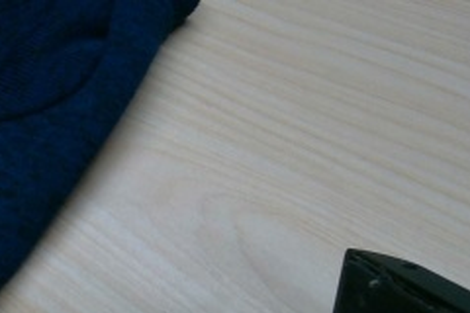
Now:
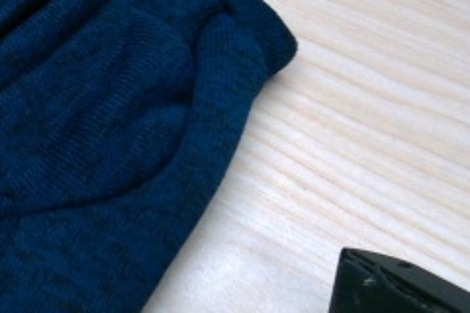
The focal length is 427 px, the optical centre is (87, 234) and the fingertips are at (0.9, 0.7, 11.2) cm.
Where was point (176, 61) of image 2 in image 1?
[94, 3]
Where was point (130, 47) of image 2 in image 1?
out of view
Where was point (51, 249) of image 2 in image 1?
out of view
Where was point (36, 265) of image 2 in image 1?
out of view
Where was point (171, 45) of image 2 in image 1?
out of view
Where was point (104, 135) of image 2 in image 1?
[34, 61]
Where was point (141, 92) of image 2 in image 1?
[64, 26]
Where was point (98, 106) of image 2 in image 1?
[29, 38]
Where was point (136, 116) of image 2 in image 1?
[61, 46]
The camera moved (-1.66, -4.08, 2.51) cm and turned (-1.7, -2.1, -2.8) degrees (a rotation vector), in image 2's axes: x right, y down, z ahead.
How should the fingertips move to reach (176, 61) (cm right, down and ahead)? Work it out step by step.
Match in image 1: (94, 3)
Lens distortion: small
Without the rotation = (94, 3) rotated by (1.7, 2.1, 2.8) degrees = (122, -13)
Shift in y = -13 - 61 = -74 px
Pixels from centre = -13 - 234 = -247 px
Depth = (focal length · move down - pixels from centre · move ahead) / shift = (427 · (-4.08) - (-247) · 2.51) / (-74) = (-1742.16 - (-619.97)) / (-74) = -1122.19 / (-74) = 15.2 cm
Right of the camera = (x - centre x) · depth / focal length = (176 - 87) · 15.2 / 427 = 3.2 cm
Down from the camera = (y - centre y) · depth / focal length = (61 - 234) · 15.2 / 427 = -6.2 cm
From the fingertips = (right, down, depth) - fingertips = (3.2, -6.2, 15.2) - (0.9, 0.7, 11.2) = (2.3, -6.9, 4.0) cm
Would the fingertips close on that exact spot? no
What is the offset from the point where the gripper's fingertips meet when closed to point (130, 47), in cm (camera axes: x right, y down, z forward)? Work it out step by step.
Match in image 1: out of view, so can't triangulate
Depth by eye ≈ 15.4 cm
Right of the camera = (x - centre x) · depth / focal length = (130 - 87) · 15.4 / 427 = 1.6 cm
Down from the camera = (y - centre y) · depth / focal length = (47 - 234) · 15.4 / 427 = -6.7 cm
From the fingertips = (right, down, depth) - fingertips = (1.6, -6.7, 15.4) - (0.9, 0.7, 11.2) = (0.7, -7.4, 4.2) cm
Would the fingertips close on that exact spot? no
